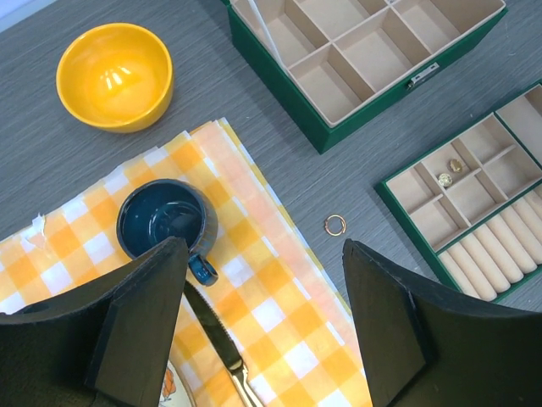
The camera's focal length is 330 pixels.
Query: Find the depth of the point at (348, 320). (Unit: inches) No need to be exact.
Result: 13
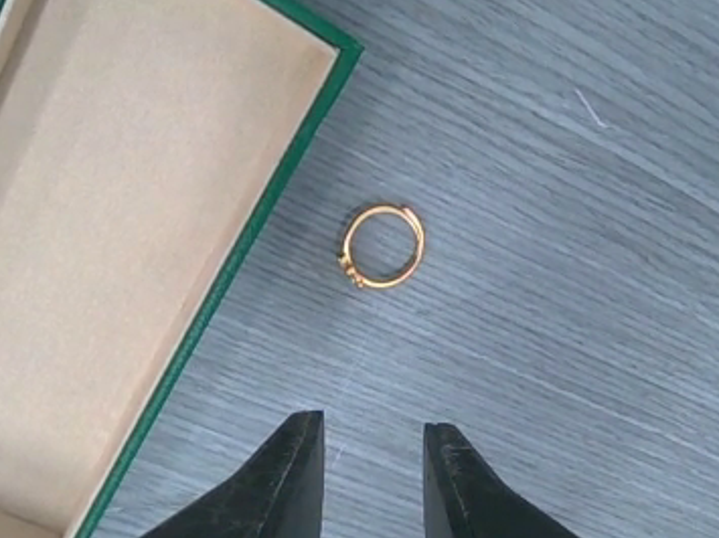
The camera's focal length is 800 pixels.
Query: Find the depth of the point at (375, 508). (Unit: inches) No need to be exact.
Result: 9
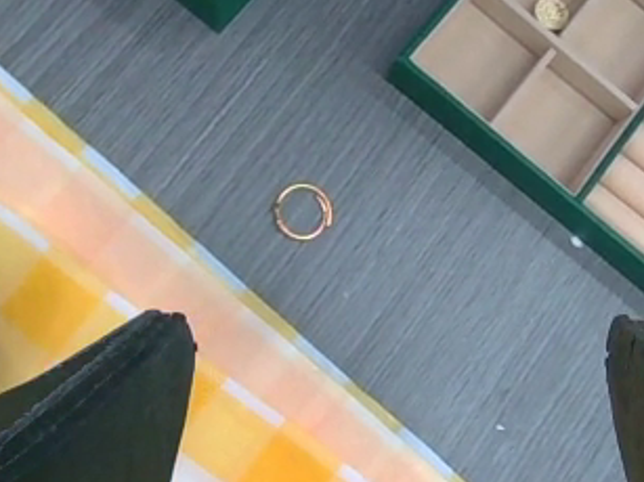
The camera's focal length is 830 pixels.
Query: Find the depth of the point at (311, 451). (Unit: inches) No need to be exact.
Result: 12
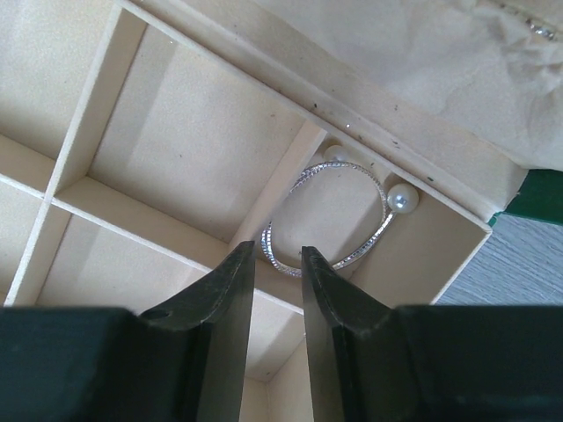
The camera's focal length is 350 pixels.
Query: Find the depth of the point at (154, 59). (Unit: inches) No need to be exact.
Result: 6
